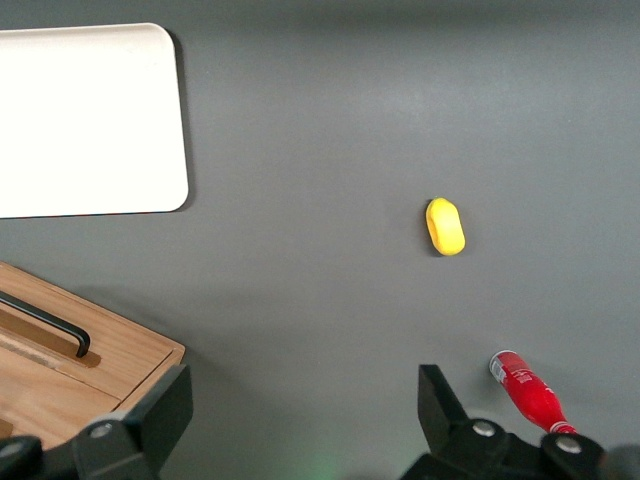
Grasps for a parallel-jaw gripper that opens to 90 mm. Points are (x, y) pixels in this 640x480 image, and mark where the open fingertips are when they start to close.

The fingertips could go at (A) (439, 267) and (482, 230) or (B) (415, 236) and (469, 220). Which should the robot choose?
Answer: B

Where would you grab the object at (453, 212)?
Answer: [[421, 231], [462, 220]]

